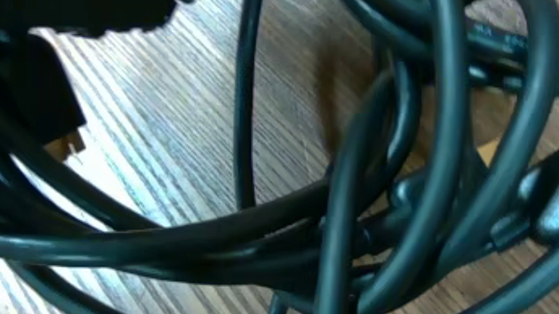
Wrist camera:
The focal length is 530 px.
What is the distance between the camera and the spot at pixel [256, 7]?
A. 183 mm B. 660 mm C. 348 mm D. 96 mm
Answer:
A.
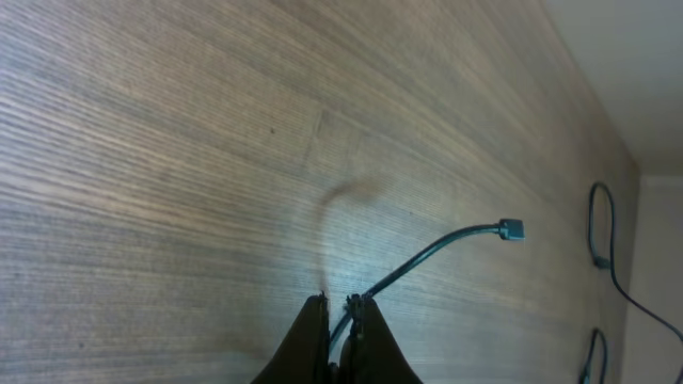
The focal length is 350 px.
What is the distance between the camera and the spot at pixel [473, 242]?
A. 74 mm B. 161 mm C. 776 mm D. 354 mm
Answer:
D.
